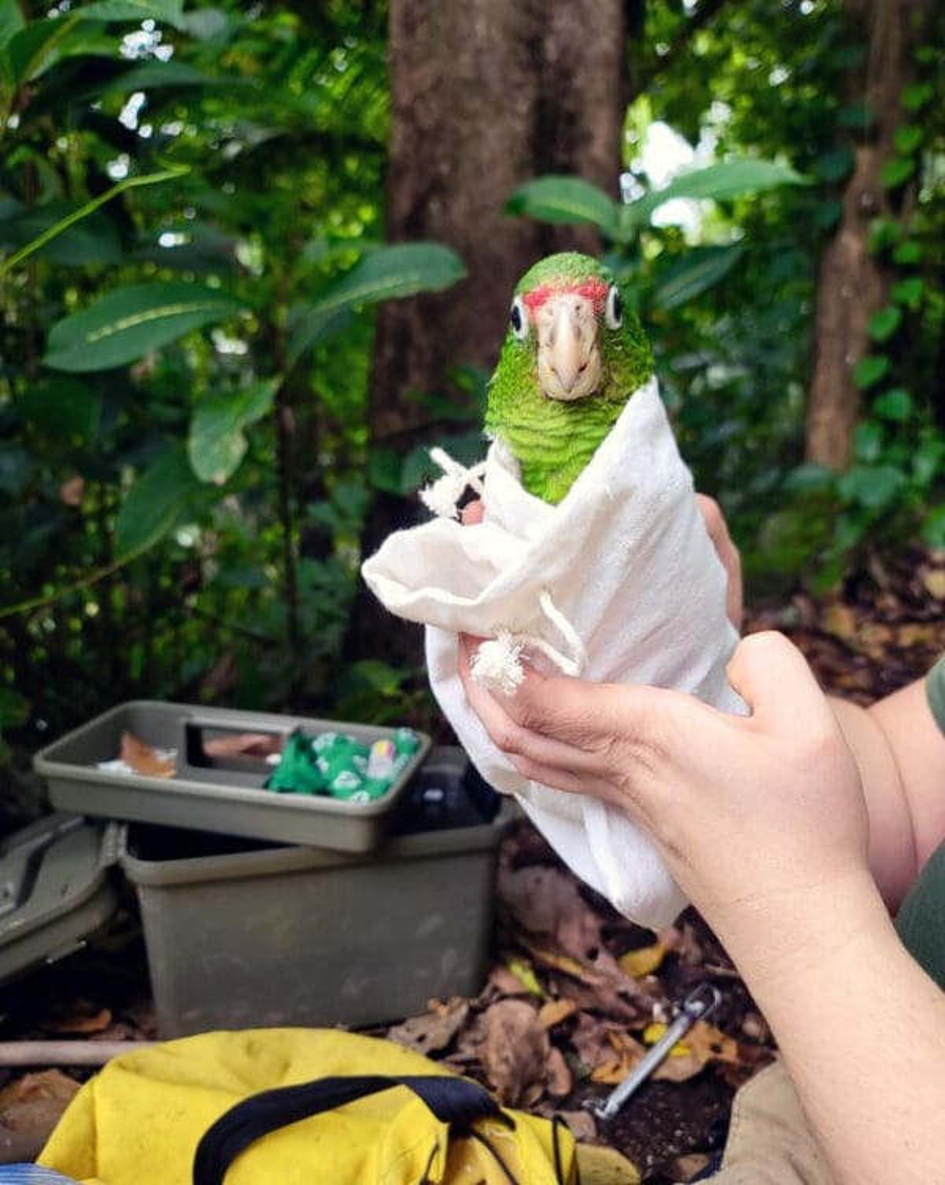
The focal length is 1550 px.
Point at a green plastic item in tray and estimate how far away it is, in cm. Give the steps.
Pixel: (342, 765)
Endpoints: (273, 772), (416, 750)
Span in pixels = √((416 - 273)² + (772 - 750)²) = 145 px
Physical span ≈ 11.7 cm
Depth = focal length × physical span / span in pixels = 1550 × 11.7 / 145 = 125.1 cm
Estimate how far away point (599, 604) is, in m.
0.834
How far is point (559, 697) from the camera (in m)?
0.829
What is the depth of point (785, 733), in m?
0.801
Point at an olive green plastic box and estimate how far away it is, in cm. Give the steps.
Pixel: (213, 779)
Endpoints: (37, 754), (396, 801)
Span in pixels = √((396 - 37)² + (801 - 754)²) = 362 px
Physical span ≈ 28.1 cm
Depth = focal length × physical span / span in pixels = 1550 × 28.1 / 362 = 120.3 cm
